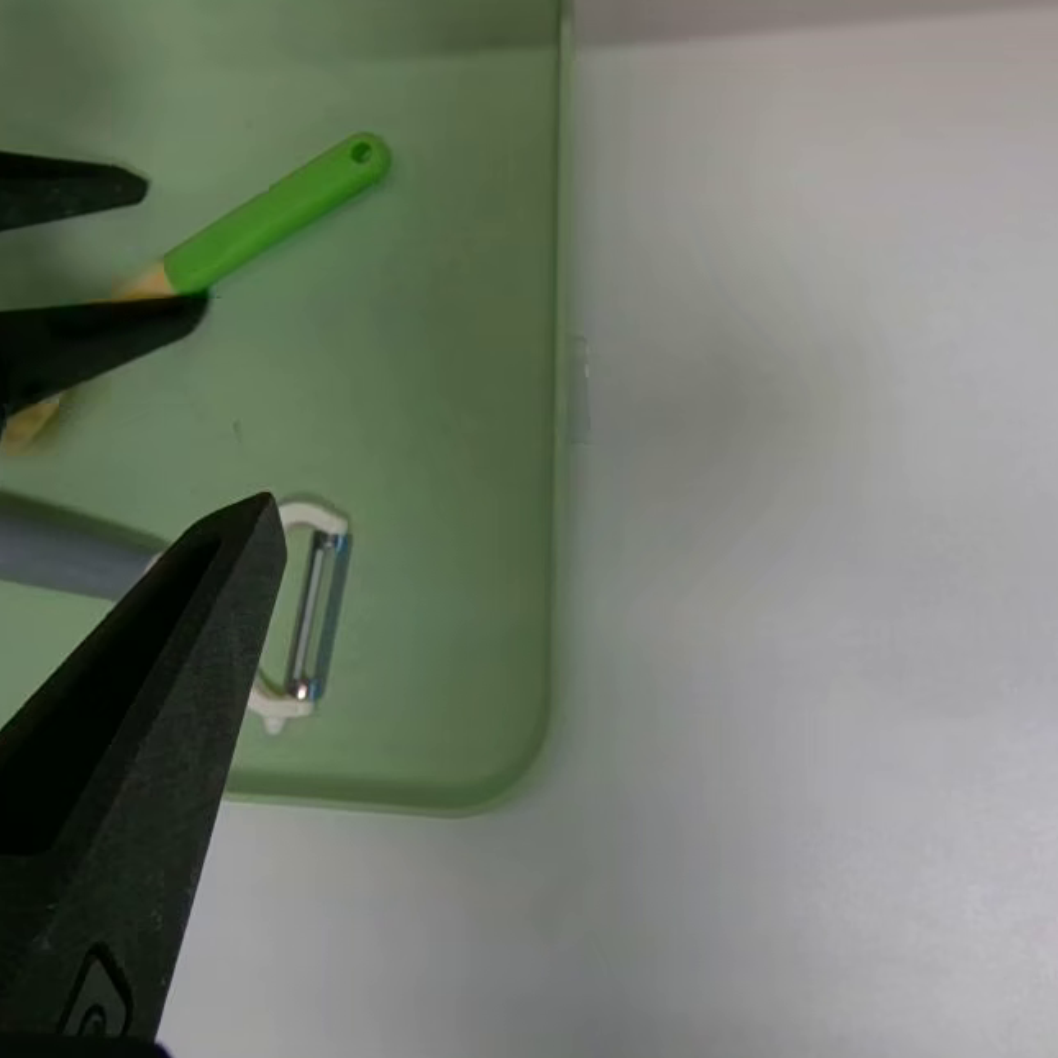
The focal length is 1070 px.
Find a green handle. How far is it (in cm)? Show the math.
Position in the image: (346, 169)
Opposite edges: (169, 280), (387, 146)
Apparent size = √((387 − 169)² + (280 − 146)²) = 256 px
Physical size ≈ 7.8 cm
Depth = focal length × physical size / apparent size = 1070 × 7.8 / 256 = 32.6 cm
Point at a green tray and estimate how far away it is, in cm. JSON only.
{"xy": [361, 387], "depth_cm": 32.6}
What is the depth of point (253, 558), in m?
0.110
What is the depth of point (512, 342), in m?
0.316
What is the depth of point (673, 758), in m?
0.310
